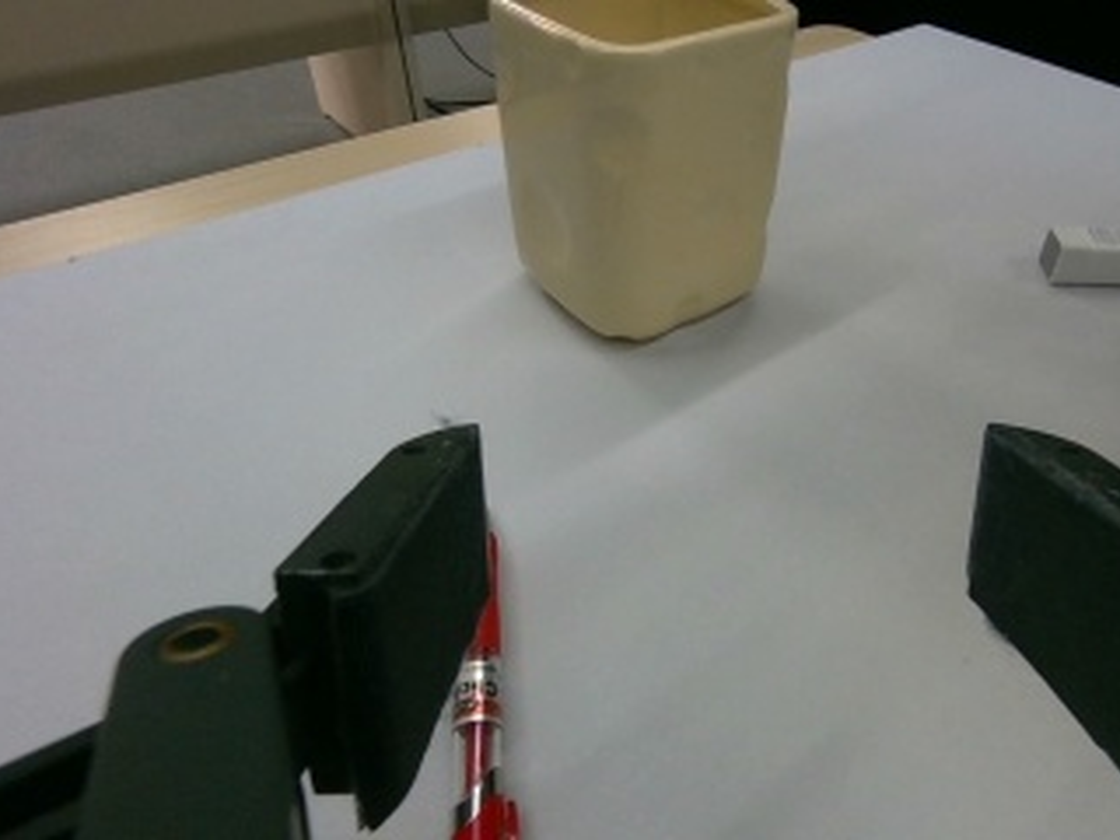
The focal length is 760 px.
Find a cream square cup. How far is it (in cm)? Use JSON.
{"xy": [638, 78], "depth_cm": 21.8}
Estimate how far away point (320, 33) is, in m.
1.482
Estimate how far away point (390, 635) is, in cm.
6.8
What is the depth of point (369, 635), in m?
0.065
